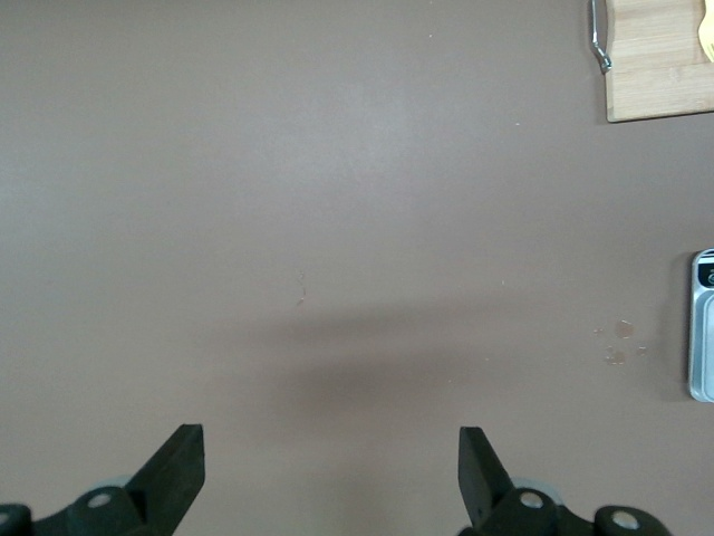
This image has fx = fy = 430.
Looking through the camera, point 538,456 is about 59.9 centimeters away.
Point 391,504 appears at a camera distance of 61.3 centimeters.
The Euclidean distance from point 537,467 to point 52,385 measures 68.7 centimeters.
